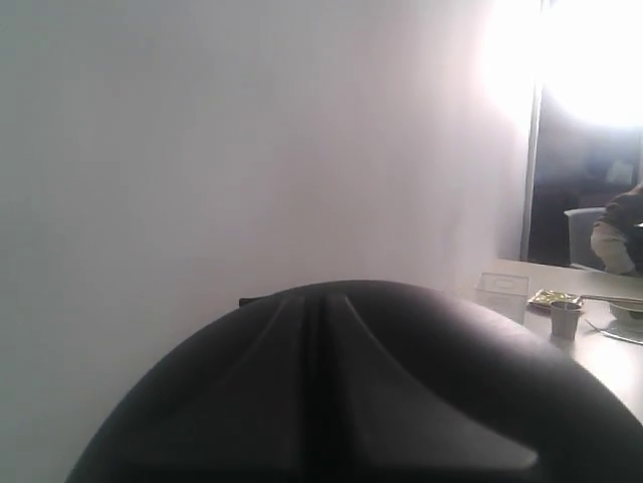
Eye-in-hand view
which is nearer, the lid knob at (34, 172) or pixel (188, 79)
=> No lid knob in view
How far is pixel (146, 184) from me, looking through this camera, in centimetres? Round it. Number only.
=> 54
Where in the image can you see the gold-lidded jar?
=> Not visible
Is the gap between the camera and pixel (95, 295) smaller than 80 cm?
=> Yes
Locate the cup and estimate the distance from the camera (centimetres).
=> (565, 319), 126 cm
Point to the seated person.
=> (618, 231)
